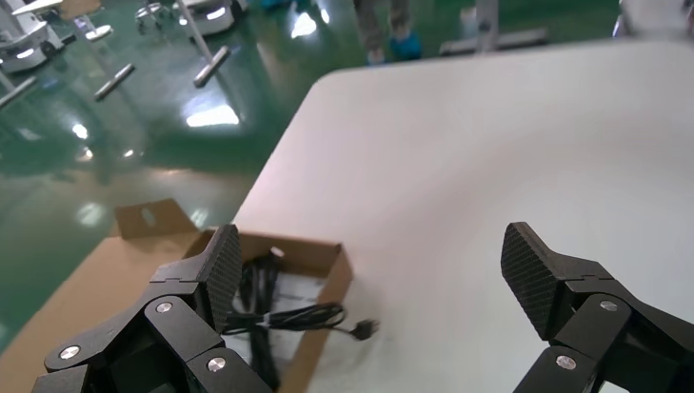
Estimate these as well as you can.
Please determine whether the spot at <6, 13> is closer to the camera than the spot at <182, 159>.

Nope.

The spot at <684, 290> is how far from the camera, in m?

0.35m.

Identify whichever of the spot at <539, 19> and the spot at <663, 64> lies farther from the camera.

The spot at <539, 19>.

Along the viewing direction, how far away is the spot at <160, 130>, in m?

2.48m.

I'd like to know the distance between the spot at <6, 13> and the spot at <182, 159>. Answer in m.

3.03m.

How much distance lies between the spot at <314, 47> and the spot at <160, 130>, point to point, in m?

1.11m.

How far from the spot at <684, 290> is the spot at <663, 64>, in m?

0.37m.

